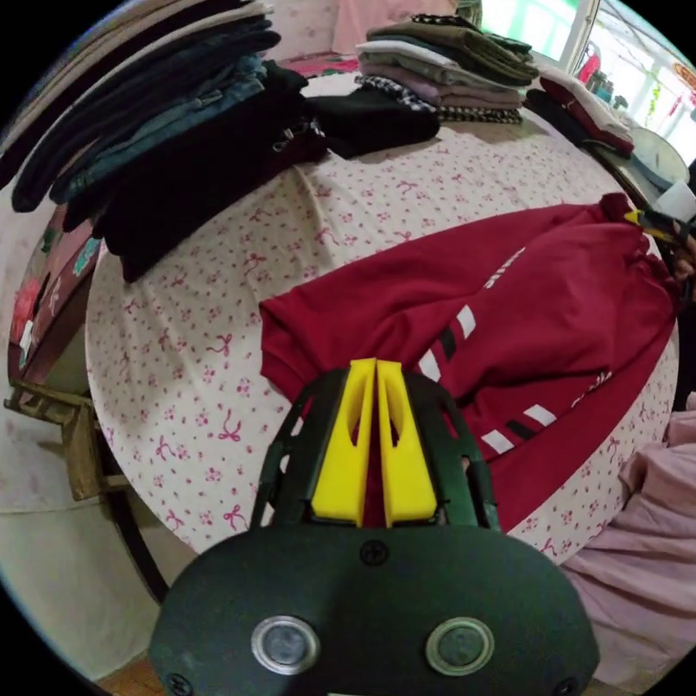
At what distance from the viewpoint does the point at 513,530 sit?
0.523ft

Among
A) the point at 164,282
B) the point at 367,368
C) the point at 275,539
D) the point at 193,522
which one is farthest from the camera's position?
the point at 164,282

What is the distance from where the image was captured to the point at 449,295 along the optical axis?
234 mm

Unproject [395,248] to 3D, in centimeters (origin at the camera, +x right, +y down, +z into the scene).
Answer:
(5.0, -11.2, 25.6)

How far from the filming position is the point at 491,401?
19.2 centimetres

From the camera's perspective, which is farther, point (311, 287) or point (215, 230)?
point (215, 230)

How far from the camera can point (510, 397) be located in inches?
7.46

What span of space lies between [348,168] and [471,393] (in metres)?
0.357

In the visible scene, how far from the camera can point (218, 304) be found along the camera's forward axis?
10.51 inches

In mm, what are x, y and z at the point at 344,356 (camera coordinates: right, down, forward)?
(-3, 7, 222)

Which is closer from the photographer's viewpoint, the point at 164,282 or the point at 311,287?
the point at 311,287

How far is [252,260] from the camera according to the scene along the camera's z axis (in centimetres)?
28.0

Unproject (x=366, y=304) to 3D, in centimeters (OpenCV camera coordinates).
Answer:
(1.8, -4.4, 24.0)

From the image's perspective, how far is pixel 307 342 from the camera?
0.227m

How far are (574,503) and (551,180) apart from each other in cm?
53.7

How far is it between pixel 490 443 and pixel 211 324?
0.308 meters

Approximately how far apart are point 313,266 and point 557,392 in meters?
0.292

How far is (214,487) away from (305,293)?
0.221 m

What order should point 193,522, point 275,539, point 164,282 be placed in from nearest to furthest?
point 275,539 < point 193,522 < point 164,282

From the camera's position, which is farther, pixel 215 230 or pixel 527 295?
pixel 215 230

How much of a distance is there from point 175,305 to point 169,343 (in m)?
0.052

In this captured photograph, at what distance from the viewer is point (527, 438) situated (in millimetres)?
170

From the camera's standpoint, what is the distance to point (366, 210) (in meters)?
0.286
